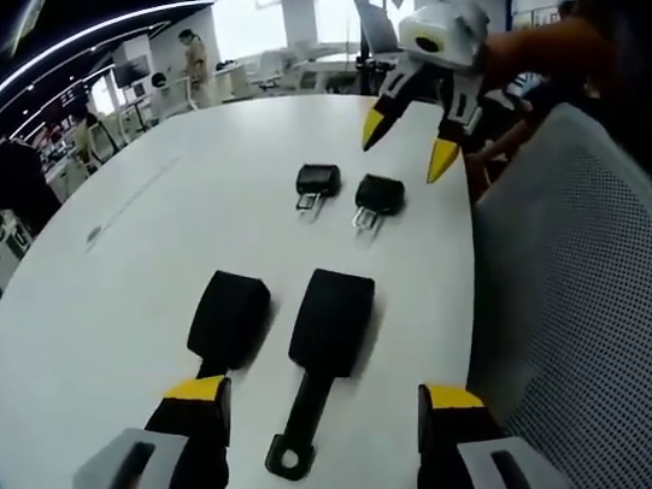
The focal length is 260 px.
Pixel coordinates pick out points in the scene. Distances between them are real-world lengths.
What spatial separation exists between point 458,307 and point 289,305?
0.493 ft

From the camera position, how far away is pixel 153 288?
9.41 inches

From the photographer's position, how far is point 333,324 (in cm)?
17.1

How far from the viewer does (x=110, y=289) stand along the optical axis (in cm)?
24.3

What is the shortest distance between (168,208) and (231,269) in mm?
191

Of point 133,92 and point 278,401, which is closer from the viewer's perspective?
point 278,401

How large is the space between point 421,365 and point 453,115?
22.9 cm

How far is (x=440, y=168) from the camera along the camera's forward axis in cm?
22.5

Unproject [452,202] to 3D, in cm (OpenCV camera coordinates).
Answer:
(16.1, -5.5, 29.6)

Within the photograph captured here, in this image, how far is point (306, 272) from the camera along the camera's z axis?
240 millimetres

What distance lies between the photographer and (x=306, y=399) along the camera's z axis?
0.156 m

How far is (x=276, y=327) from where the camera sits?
0.669 feet

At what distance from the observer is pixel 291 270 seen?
0.243m

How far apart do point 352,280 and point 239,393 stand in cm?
12.6

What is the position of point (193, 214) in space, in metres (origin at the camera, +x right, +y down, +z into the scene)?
(-0.183, -0.043, 0.320)

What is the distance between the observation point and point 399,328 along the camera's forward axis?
7.68 inches

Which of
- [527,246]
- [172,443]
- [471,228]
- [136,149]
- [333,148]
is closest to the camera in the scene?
[172,443]

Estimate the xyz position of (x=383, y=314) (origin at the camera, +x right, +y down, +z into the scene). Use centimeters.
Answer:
(4.9, 5.8, 20.5)

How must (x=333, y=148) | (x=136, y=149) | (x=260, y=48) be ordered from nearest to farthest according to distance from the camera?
(x=333, y=148) → (x=136, y=149) → (x=260, y=48)

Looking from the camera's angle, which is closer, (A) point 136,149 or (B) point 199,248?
(B) point 199,248

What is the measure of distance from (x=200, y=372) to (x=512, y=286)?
284mm

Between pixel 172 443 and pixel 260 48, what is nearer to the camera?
pixel 172 443

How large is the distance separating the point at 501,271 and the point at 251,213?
29.2cm
